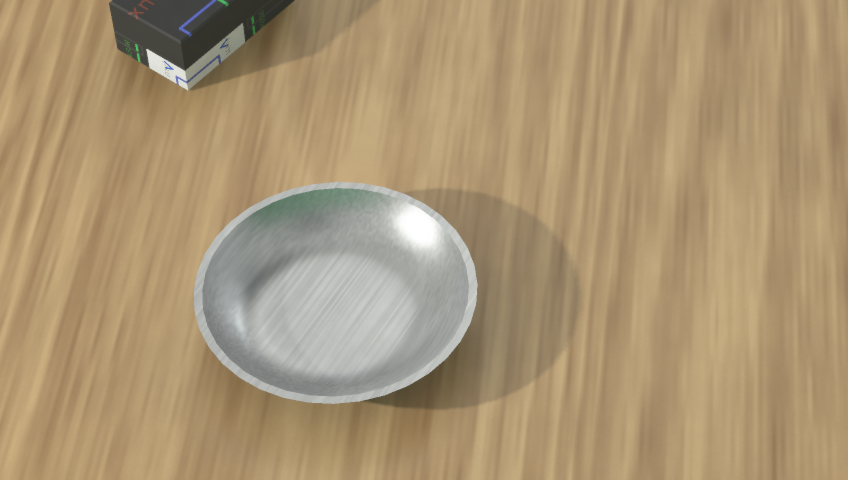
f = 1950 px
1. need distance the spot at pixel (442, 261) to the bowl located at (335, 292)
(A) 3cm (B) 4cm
B
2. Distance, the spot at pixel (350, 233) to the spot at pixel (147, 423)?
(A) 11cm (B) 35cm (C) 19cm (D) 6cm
A
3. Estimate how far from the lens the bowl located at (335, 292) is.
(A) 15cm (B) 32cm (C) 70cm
C
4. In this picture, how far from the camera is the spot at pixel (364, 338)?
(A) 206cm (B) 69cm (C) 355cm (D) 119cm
B
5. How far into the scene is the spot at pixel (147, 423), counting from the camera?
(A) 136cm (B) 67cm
B
